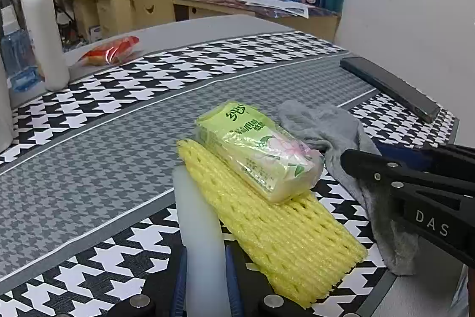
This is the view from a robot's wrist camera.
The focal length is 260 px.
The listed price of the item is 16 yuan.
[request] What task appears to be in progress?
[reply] Possibly handling or tidying tabletop items
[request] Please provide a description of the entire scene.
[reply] A table covered with a black, white and grey houndstooth-patterned cloth holds a green and white packet resting on yellow foam netting, with a grey cloth beside it. Black mechanical parts, one marked "DAS", extend in from the right, and a whitish elongated piece lies at the bottom centre. Bottles and a red packet stand towards the upper left, with wooden furniture in the background.
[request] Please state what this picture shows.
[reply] The picture shows a robotic gripper over a patterned tabletop holding a green and white packet, yellow foam netting, a grey cloth and several other items.
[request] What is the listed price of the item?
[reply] 16 yuan
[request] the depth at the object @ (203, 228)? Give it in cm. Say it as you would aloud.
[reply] thirteen centimetres
